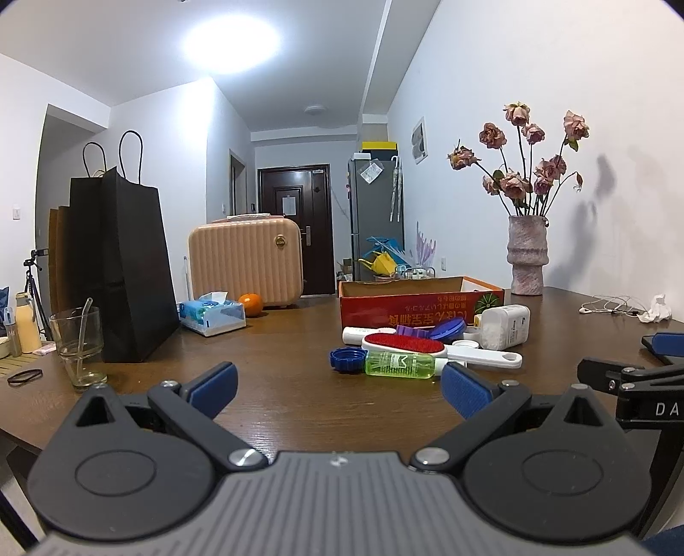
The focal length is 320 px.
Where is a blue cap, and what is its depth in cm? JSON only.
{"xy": [347, 359], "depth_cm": 41.3}
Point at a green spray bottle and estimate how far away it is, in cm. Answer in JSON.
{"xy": [402, 365], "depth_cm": 38.1}
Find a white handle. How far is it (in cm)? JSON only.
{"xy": [488, 358], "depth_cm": 37.9}
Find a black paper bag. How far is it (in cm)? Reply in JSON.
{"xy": [122, 274], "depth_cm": 42.5}
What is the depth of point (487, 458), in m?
0.053
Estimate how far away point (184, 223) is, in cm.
283.6
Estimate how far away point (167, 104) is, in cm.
265.0
